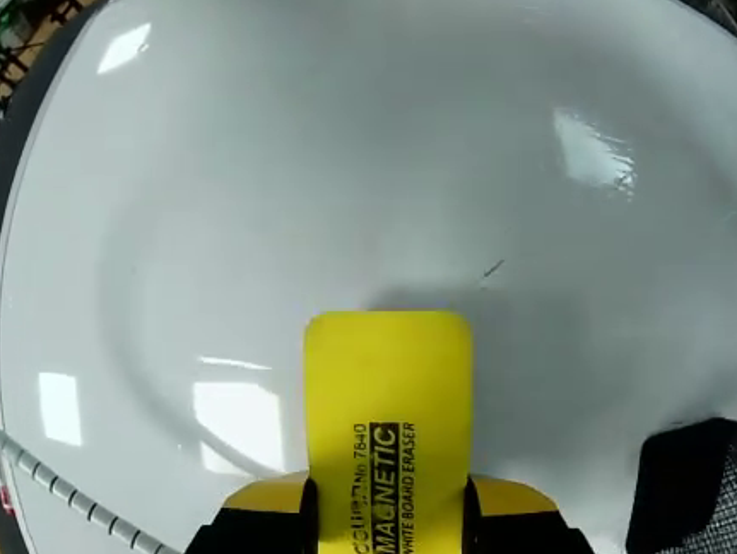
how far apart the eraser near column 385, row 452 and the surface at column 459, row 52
It's about 19.3 cm.
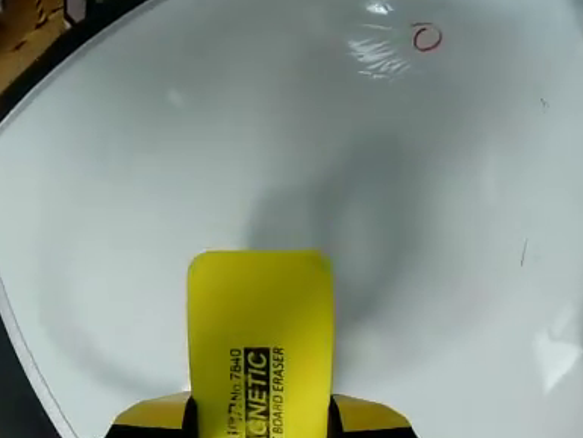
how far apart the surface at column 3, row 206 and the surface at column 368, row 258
It's about 27.3 cm.
